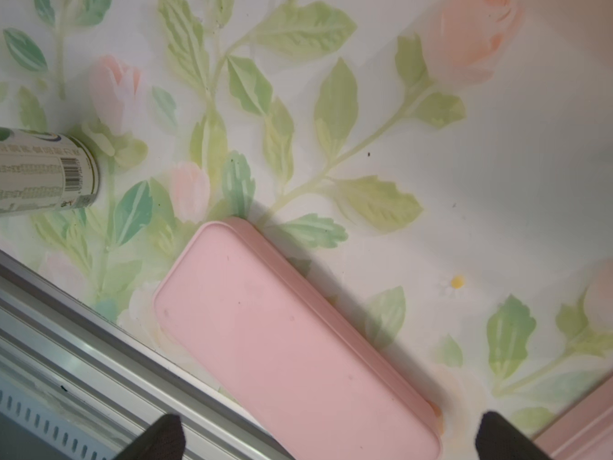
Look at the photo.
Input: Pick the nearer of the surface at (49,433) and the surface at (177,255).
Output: surface at (177,255)
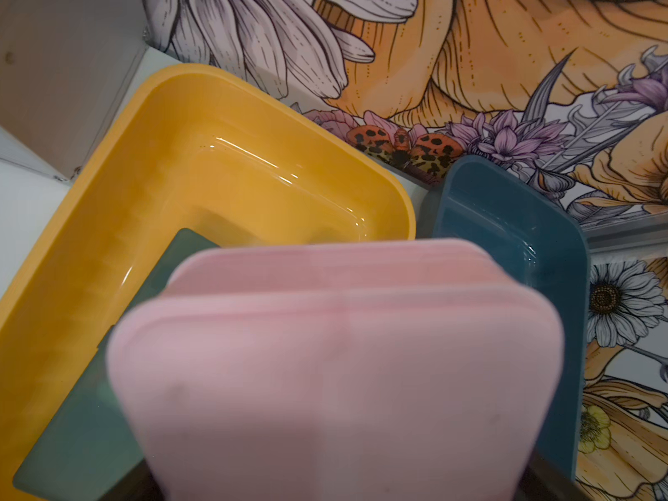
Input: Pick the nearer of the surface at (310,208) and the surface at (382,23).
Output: surface at (382,23)
